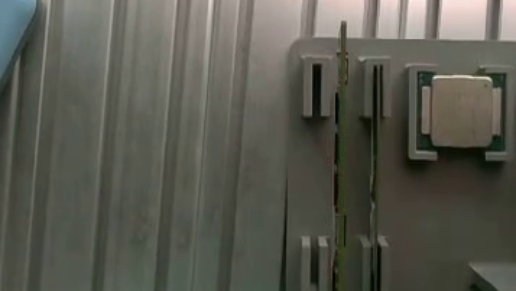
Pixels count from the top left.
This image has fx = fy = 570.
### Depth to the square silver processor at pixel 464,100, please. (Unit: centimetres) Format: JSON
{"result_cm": 34.5}

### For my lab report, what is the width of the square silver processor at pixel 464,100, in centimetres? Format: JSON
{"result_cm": 4.4}

